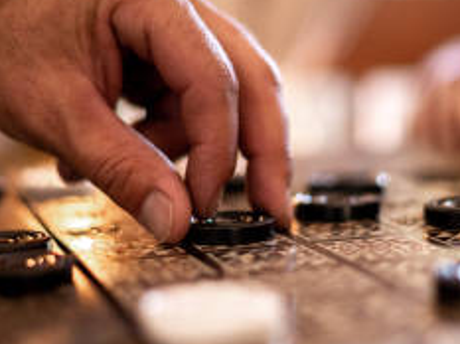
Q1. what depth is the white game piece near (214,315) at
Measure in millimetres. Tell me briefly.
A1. Approximately 298 mm.

